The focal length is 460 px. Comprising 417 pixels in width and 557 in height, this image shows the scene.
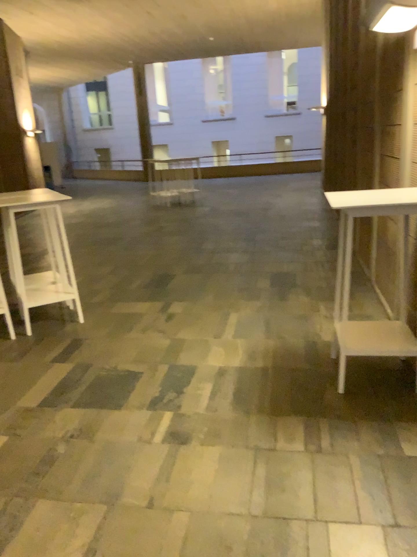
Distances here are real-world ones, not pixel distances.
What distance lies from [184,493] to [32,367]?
1.84 meters

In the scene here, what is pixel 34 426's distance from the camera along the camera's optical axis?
2.76 metres

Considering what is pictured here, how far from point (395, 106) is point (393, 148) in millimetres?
283

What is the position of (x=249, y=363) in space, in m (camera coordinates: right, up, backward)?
(0.31, -0.66, -3.37)

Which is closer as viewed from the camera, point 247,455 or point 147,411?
point 247,455

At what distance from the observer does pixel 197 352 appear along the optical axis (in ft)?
11.8

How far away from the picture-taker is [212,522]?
1986 millimetres

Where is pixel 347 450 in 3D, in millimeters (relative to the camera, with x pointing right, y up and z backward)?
(717, -910, -2379)

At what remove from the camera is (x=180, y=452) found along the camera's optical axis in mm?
2443

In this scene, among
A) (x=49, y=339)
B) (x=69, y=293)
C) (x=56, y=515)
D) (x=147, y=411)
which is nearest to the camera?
(x=56, y=515)

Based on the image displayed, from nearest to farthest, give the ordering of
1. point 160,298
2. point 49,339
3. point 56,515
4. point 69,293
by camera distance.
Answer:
point 56,515
point 49,339
point 69,293
point 160,298

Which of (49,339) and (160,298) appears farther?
(160,298)

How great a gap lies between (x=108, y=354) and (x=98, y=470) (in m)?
1.37

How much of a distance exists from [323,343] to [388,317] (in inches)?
22.9

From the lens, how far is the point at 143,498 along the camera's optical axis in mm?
2146

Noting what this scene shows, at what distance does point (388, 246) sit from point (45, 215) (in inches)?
114

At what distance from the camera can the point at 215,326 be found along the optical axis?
13.3 feet

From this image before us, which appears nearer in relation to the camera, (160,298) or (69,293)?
(69,293)

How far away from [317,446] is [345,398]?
1.67 ft

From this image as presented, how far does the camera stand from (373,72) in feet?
14.5

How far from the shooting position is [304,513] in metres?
2.00

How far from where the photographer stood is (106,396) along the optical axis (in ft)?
10.00

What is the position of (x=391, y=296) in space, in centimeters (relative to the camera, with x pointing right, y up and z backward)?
(142, -18, -360)
